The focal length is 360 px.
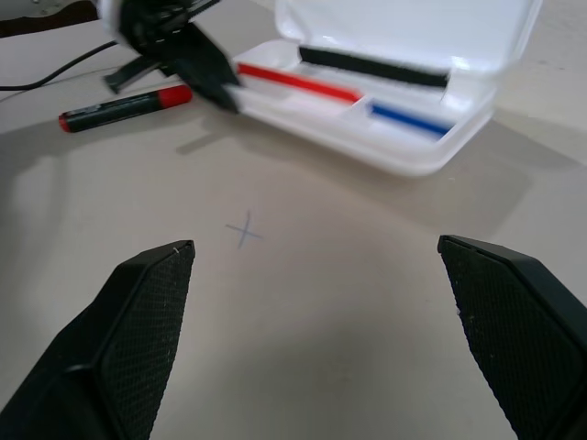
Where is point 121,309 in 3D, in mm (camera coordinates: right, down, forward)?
(-30, 16, 64)

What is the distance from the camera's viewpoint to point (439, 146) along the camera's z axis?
21.3 cm

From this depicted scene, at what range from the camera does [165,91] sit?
33.1cm

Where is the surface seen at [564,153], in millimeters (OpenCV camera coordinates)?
(196, -47, 252)

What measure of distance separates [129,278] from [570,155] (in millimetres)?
297

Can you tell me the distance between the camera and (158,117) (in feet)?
1.106

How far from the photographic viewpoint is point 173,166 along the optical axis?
278 mm

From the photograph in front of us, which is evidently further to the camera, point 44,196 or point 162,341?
point 44,196

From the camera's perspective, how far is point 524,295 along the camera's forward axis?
0.068m

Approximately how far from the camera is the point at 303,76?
32.2cm

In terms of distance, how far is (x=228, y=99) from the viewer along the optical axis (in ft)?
0.898

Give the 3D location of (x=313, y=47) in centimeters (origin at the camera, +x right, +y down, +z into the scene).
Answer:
(2.3, -15.3, 31.8)

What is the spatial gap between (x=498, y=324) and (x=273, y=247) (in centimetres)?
14.7

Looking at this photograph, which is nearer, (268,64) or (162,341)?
(162,341)

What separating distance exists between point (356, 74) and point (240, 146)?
0.375 ft

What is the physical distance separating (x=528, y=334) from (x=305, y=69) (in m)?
0.307

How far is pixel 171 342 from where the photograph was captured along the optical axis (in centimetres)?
8.3

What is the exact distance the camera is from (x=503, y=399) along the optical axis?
0.074 m

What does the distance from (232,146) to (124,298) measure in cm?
23.2

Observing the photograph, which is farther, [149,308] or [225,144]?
[225,144]

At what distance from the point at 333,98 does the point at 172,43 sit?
5.03 inches
